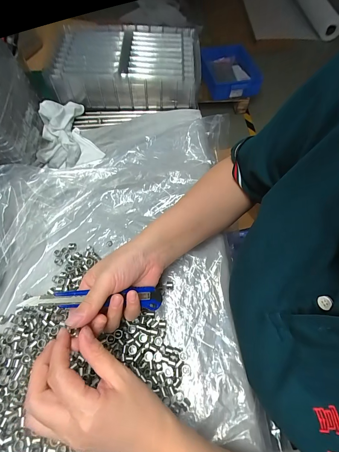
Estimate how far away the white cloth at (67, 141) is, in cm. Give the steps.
Opposite edges: (36, 155), (105, 154)
Real span ≈ 12.4 cm
Span in the image = √((105 − 36)² + (155 − 154)²) = 69 px
Focal length ≈ 250 px
Distance from the camera = focal length × real span ÷ span in the image = 250 × 12.4 ÷ 69 = 44.9 cm
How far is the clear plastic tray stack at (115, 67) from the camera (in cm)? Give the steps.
Opposite edges: (47, 71), (200, 68)
Real span ≈ 32.2 cm
Span in the image = √((200 − 47)² + (71 − 68)²) = 153 px
Distance from the camera = focal length × real span ÷ span in the image = 250 × 32.2 ÷ 153 = 52.6 cm
